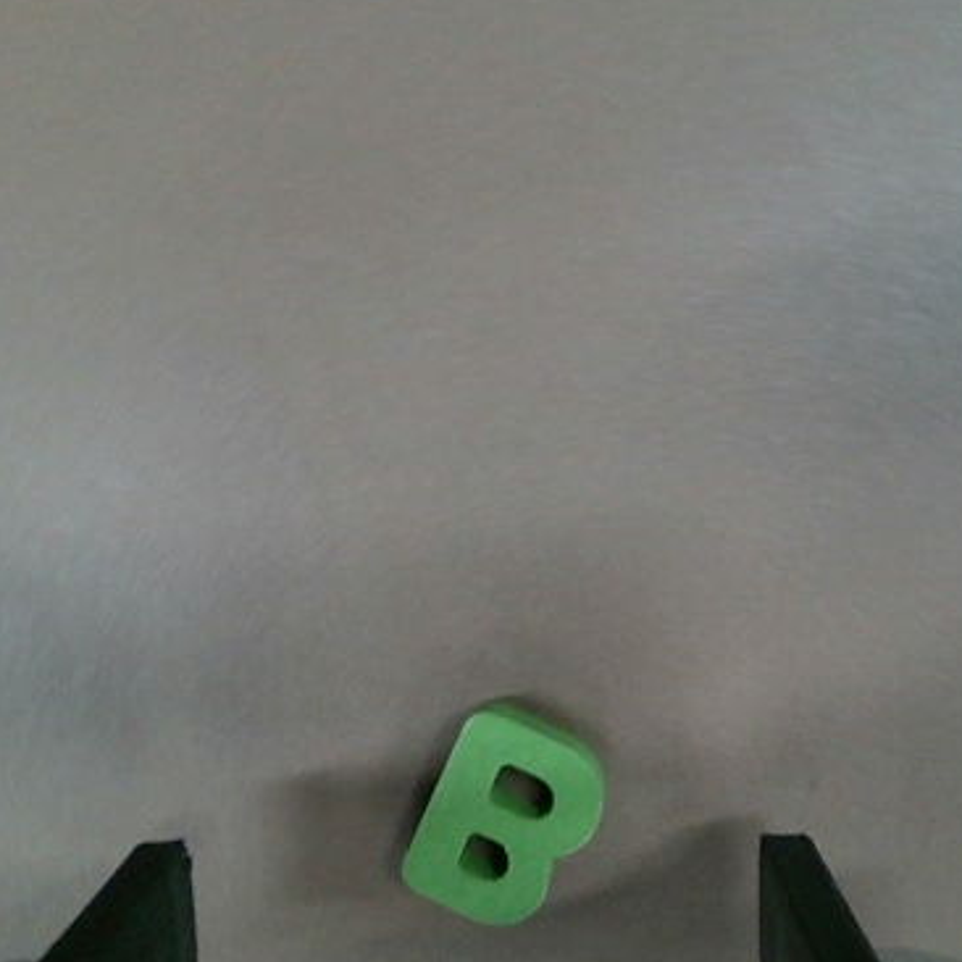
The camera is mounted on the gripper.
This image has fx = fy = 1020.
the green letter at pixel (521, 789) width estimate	0.023 m
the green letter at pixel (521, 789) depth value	0.160 m
